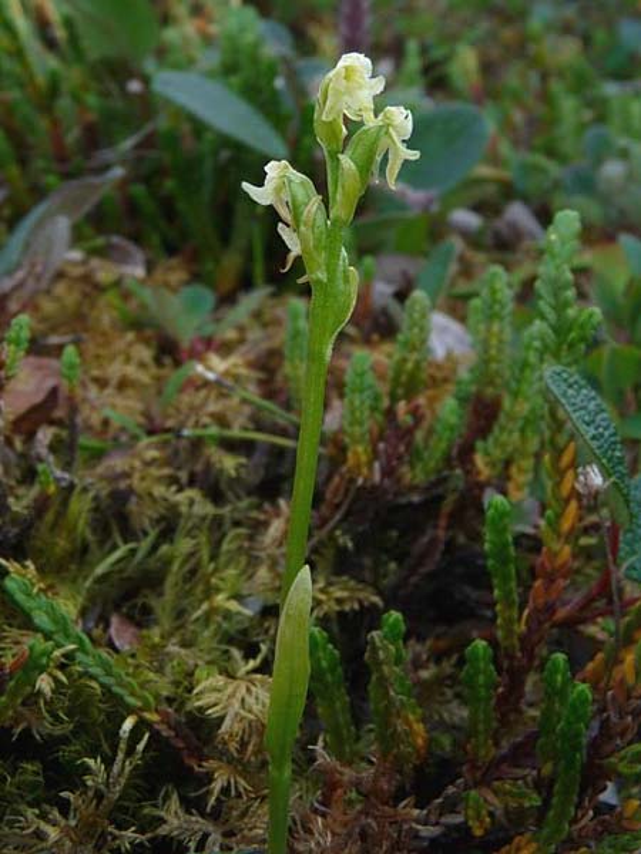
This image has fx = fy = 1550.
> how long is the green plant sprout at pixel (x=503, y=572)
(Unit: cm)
2.5
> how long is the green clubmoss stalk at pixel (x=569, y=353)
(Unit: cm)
6.3
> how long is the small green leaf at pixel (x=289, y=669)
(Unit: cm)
2.7
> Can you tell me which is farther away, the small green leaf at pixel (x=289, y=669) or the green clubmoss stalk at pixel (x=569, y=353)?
green clubmoss stalk
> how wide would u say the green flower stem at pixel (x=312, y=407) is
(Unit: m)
0.003
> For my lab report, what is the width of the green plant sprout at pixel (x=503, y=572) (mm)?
4
